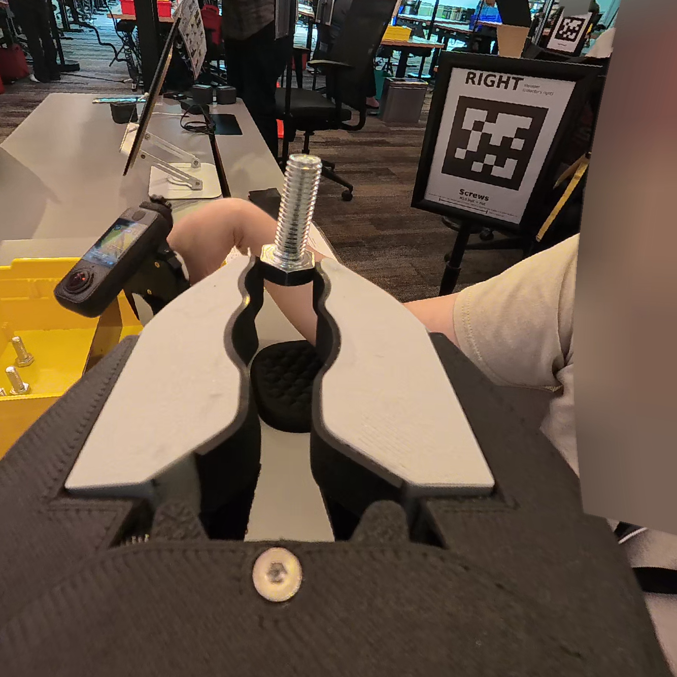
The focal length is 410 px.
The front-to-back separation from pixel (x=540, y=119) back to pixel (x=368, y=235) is 154.9cm.
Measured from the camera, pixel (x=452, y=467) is 7.2cm away.
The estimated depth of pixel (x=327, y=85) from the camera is 220.0cm.
